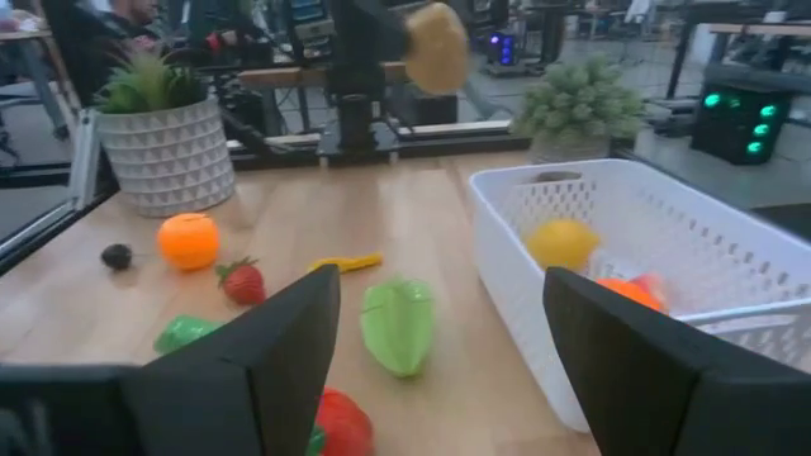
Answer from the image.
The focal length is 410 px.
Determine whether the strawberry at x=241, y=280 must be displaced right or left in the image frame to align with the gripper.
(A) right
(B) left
A

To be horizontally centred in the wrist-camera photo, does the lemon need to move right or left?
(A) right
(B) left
B

